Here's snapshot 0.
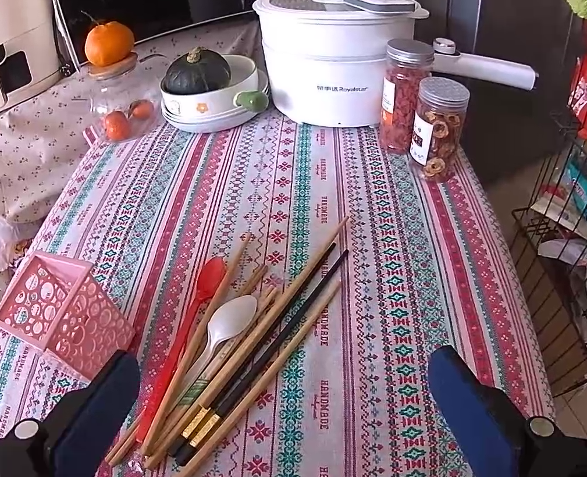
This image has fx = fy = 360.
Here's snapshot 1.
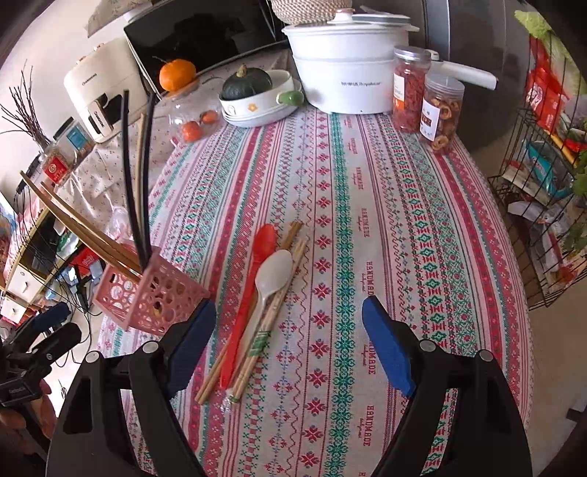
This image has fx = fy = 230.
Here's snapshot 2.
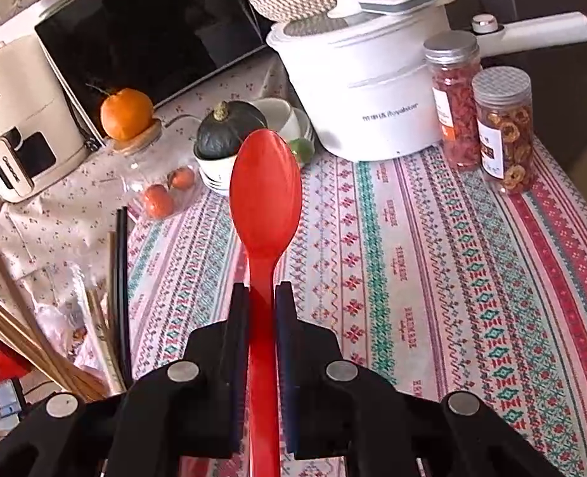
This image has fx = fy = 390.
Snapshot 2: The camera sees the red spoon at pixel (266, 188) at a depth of 13.0 cm.
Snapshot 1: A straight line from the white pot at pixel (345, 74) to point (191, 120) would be 33.8 cm long.
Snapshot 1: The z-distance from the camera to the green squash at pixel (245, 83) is 33.0 cm.
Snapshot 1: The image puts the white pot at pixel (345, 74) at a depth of 26.9 cm.
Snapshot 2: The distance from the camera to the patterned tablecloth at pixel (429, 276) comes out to 33.5 cm.
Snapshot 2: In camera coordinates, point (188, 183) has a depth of 59.5 cm.
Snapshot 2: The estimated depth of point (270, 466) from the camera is 10.4 cm.
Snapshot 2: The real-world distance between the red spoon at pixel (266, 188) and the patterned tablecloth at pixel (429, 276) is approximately 24.8 cm.
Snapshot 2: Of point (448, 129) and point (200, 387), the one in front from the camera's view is point (200, 387).
